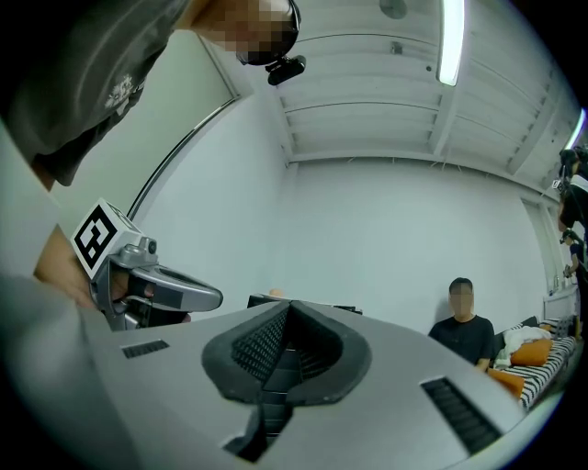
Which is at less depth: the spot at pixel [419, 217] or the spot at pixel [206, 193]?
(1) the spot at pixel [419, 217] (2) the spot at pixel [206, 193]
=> 2
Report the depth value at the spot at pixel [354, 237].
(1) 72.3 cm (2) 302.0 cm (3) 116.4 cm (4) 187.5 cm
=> 3
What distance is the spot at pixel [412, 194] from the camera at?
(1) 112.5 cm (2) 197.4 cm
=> 1
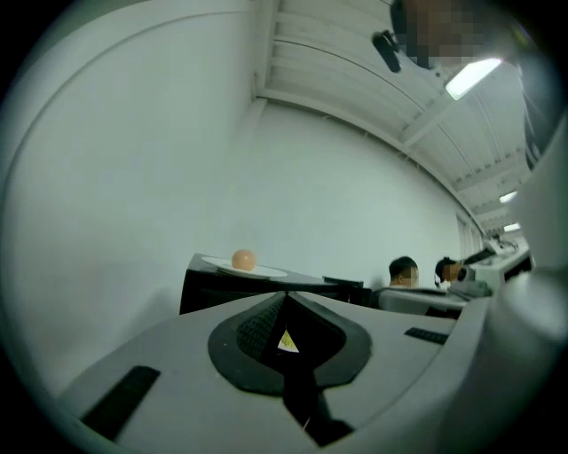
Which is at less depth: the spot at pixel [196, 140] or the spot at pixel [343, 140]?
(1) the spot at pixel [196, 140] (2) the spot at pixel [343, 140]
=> 1
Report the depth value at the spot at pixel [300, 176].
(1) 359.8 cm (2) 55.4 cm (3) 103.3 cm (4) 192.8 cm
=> 3
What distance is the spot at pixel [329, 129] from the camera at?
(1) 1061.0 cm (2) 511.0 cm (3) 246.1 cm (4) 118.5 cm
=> 4
